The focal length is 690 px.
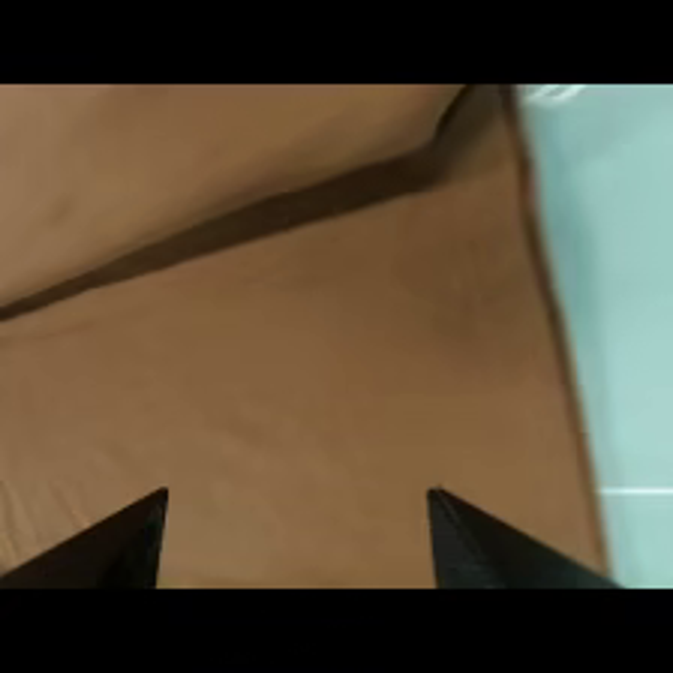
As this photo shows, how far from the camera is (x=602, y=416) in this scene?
0.207 meters

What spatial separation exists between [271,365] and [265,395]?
1.4 centimetres

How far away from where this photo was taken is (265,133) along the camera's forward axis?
0.250 meters

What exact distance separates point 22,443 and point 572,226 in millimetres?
314

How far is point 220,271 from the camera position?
10.91 inches

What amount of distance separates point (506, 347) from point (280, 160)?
0.104 m

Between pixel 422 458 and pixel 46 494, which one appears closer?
pixel 422 458

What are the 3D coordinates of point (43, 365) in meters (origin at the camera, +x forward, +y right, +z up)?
(0.362, -0.131, 0.005)

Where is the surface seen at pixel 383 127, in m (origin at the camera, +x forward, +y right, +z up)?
(0.224, 0.029, 0.080)

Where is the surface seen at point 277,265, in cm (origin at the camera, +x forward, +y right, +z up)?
(26.0, -0.5, 4.1)

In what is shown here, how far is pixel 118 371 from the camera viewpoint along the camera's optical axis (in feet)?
1.078

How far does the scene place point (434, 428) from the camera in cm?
23.9

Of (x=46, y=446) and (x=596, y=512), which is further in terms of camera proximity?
(x=46, y=446)

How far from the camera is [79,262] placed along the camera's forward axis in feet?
1.066

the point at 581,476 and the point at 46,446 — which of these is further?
the point at 46,446

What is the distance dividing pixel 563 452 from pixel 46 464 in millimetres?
279

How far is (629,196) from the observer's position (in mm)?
190

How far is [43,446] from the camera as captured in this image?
1.250 feet

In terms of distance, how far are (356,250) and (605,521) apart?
11.9 cm

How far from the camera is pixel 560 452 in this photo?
21.6 centimetres

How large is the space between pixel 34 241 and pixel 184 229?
99 mm
